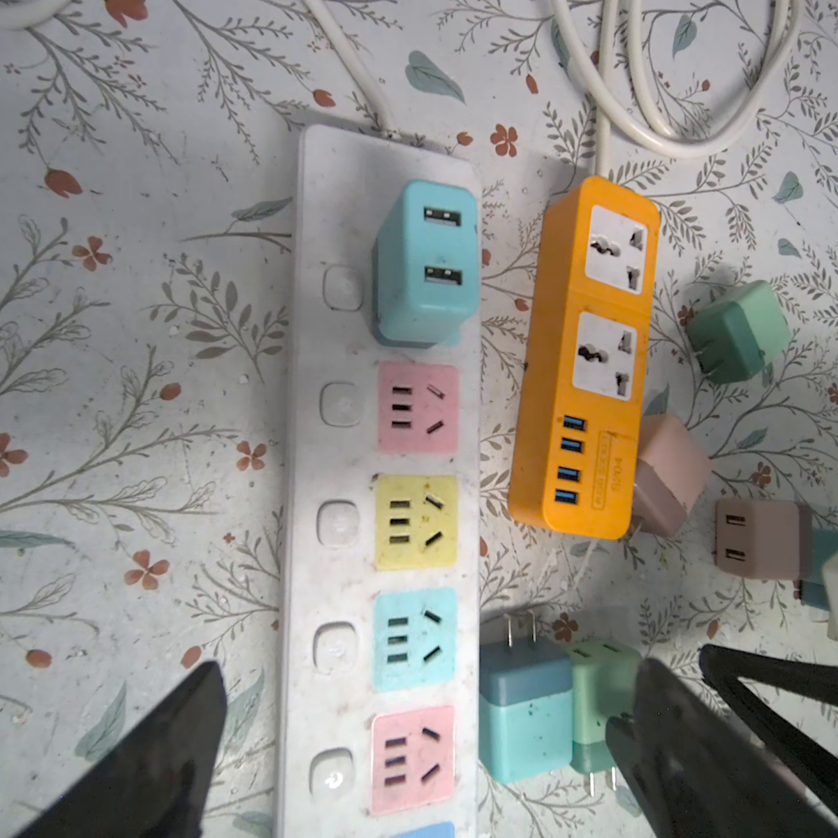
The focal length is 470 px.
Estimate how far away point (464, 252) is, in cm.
14.9
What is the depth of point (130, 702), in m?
0.176
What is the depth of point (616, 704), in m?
0.216
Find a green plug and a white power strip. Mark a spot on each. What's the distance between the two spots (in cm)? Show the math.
Green plug: at (737, 330), depth ≈ 25.8 cm
White power strip: at (337, 465), depth ≈ 17.7 cm
Offset in the image plane ≈ 21.3 cm
Depth offset = 25.8 - 17.7 = 8.1 cm
Distance = sqrt(offset in the image plane^2 + depth offset^2) = sqrt(21.3^2 + 8.1^2) = 22.8 cm
